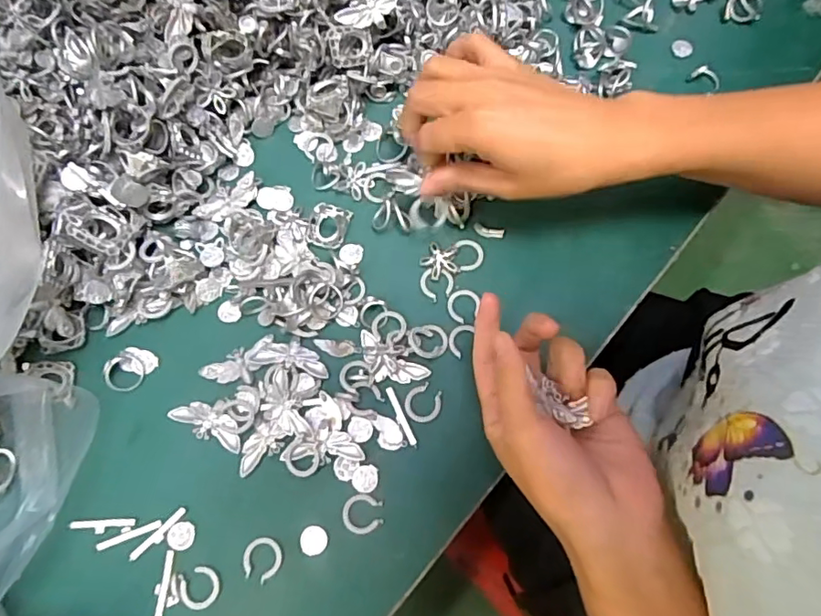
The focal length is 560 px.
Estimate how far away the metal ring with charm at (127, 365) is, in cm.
34.3
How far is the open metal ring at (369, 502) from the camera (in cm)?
31.9
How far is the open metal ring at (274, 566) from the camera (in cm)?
31.1
